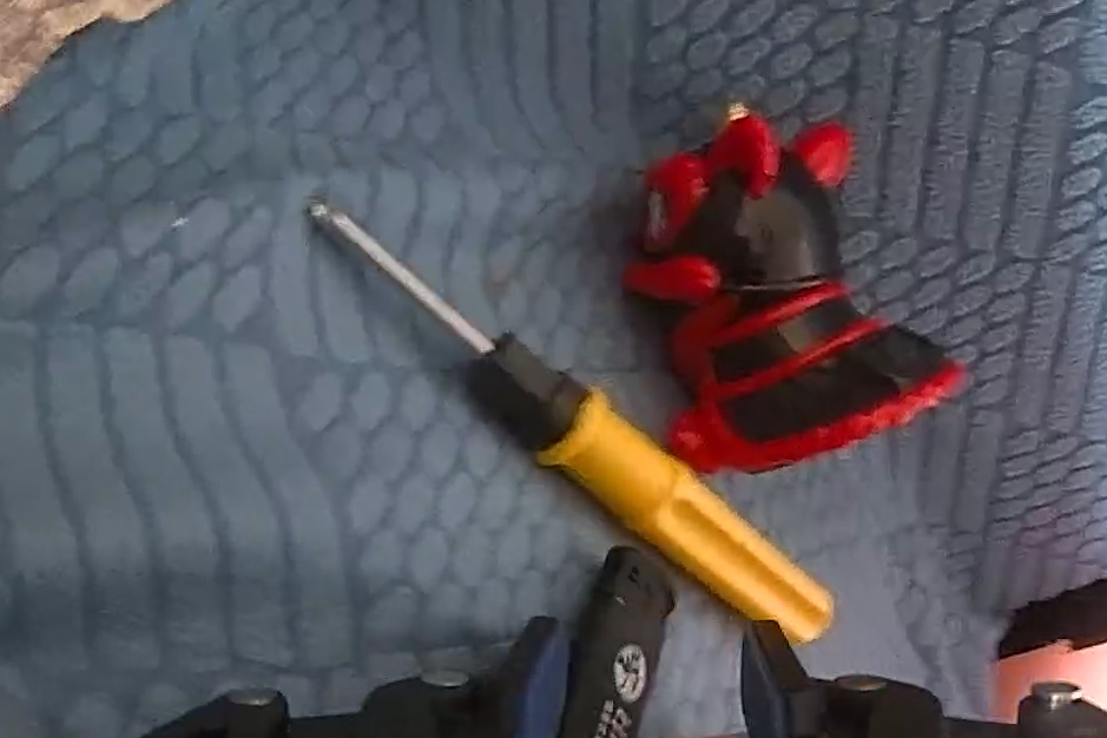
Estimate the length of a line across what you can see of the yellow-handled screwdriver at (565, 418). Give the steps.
Actual size ≈ 1.9 cm
Endpoints: (536, 457), (589, 387)
Apparent size = √((589 - 536)² + (457 - 387)²) = 88 px
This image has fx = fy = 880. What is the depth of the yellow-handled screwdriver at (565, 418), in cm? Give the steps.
Depth = focal length × actual size / apparent size = 880 × 1.9 / 88 = 19.0 cm
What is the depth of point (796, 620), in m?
0.23
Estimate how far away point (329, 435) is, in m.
0.16
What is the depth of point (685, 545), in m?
0.21
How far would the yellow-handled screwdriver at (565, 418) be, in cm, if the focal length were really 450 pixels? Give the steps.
Depth = focal length × actual size / apparent size = 450 × 1.9 / 88 = 9.7 cm
